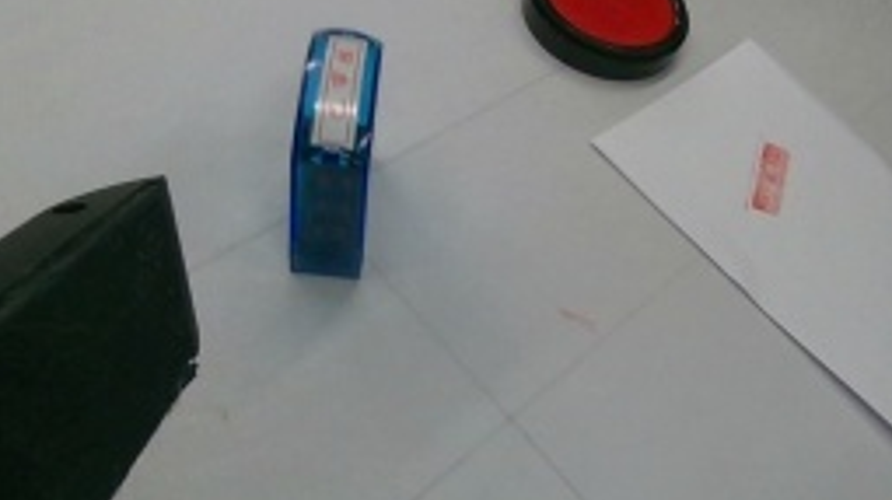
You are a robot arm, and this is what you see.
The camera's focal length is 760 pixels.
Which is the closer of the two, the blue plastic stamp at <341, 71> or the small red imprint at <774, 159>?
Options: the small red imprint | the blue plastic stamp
the blue plastic stamp
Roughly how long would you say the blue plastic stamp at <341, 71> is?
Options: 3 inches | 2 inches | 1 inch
3 inches
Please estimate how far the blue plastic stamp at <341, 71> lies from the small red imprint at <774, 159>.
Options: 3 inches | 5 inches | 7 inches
7 inches
